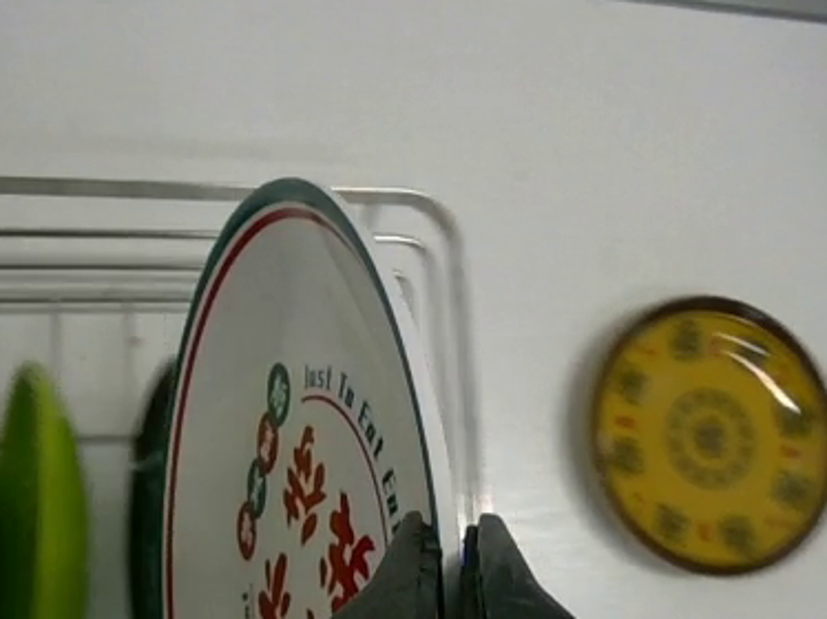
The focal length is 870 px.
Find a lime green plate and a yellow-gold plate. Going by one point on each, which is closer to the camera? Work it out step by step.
Lime green plate: at (40, 500), depth ≈ 25.7 cm
Yellow-gold plate: at (715, 432), depth ≈ 47.1 cm
Comparison: 25.7 < 47.1
Closer to the camera: lime green plate
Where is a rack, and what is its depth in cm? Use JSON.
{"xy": [76, 273], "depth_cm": 40.3}
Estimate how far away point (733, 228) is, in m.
0.510
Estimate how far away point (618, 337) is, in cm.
46.1
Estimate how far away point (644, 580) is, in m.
0.455
